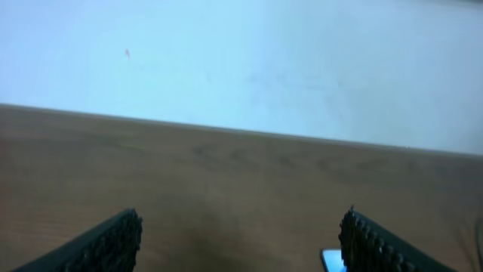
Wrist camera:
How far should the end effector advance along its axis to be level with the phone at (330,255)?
~188 mm
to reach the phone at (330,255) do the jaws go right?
yes
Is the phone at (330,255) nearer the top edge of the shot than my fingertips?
no
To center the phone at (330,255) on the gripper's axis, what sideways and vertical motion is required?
right: 136 mm, then down: 261 mm
